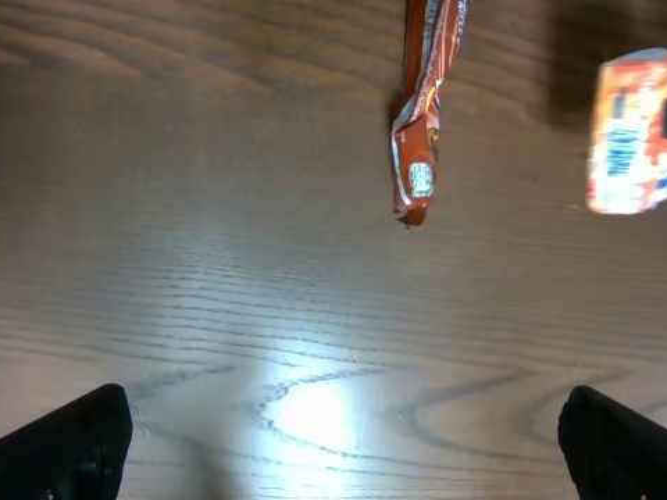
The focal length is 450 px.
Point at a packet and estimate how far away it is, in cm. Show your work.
Position in the image: (638, 165)
Edge pixels: (631, 213), (654, 49)
Apparent span = sqrt((654 - 631)^2 + (213 - 49)^2) = 166 px
Real span ≈ 7.9 cm
Depth = focal length * real span / apparent span = 450 * 7.9 / 166 = 21.4 cm
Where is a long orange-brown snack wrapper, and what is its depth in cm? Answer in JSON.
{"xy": [428, 71], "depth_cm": 24.9}
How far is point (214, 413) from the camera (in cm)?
31.5
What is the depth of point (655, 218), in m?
0.33
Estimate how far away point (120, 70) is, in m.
0.26
